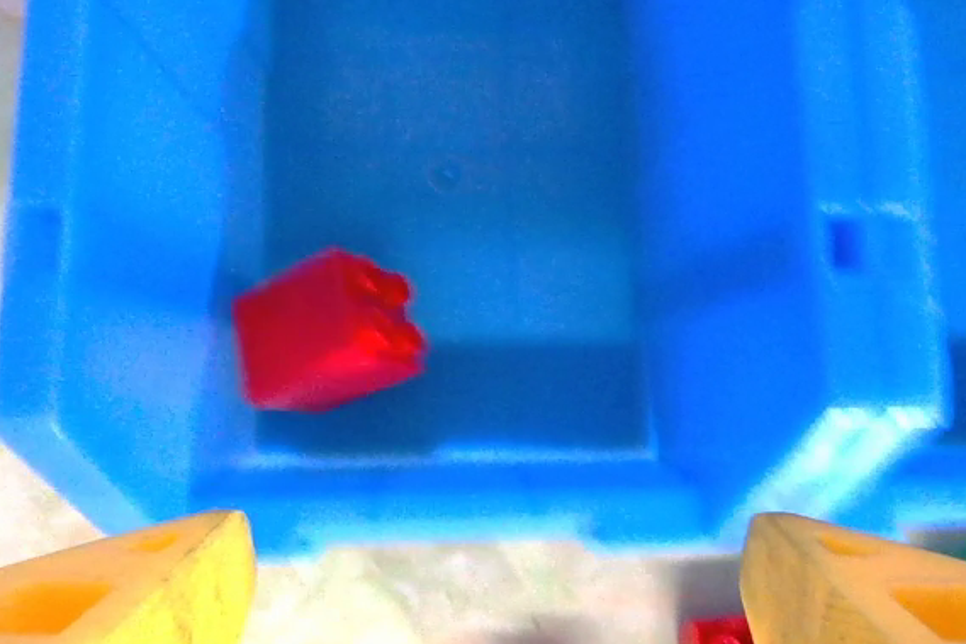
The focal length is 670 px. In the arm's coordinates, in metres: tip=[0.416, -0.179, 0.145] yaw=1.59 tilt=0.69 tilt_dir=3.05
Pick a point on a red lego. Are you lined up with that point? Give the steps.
Red lego: pixel (328, 330)
Going straight down, the gripper lands at: (466, 458)
Error right in the picture ≈ -0.037 m
Error up in the picture ≈ 0.033 m
Picture right, in the arm's axes = (cos(yaw), sin(yaw)) = (cos(1.59), sin(1.59)) = (-0.019, 1.000)
Picture up, in the arm's axes = (-sin(yaw), cos(yaw)) = (-1.000, -0.019)
Move = error right × picture right + error up × picture up = -0.037 × (-0.019, 1.000) + 0.033 × (-1.000, -0.019) = (-0.032, -0.038) m
Target = tip + move = (0.416, -0.179) + (-0.032, -0.038) = (0.384, -0.217) m
Length of the move = √((-0.032)² + (-0.038)²) = 0.050 m
Lined up (within 0.02 m)? 0.050 ≥ 0.02, so no
